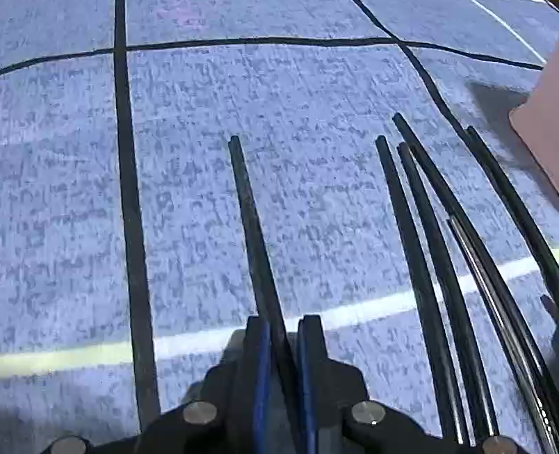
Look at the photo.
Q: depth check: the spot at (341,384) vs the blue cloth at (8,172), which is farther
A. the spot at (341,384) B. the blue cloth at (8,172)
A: B
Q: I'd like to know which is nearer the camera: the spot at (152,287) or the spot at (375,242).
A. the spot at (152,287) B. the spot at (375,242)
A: A
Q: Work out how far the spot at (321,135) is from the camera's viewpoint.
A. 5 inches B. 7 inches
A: B
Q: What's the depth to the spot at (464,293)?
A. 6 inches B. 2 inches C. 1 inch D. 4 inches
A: A
